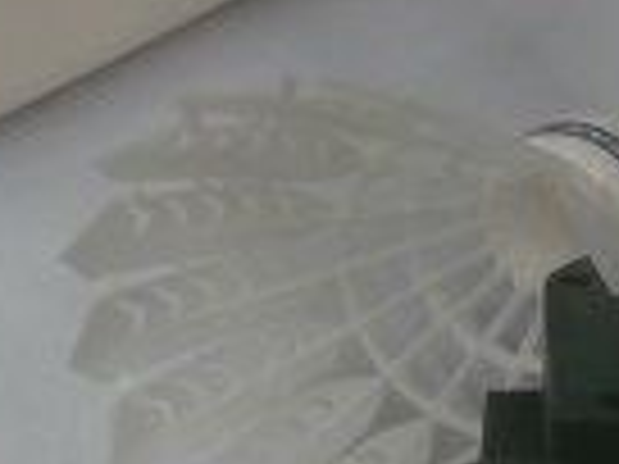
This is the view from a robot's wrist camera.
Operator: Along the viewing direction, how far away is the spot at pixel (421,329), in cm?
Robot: 13.9cm
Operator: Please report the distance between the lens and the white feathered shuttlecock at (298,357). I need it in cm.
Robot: 14.5cm
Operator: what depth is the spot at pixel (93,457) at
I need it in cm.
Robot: 15.8cm
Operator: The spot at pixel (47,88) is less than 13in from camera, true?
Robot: yes
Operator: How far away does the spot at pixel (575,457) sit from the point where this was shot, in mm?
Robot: 76mm
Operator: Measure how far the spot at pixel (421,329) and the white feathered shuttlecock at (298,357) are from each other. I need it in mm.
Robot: 19mm
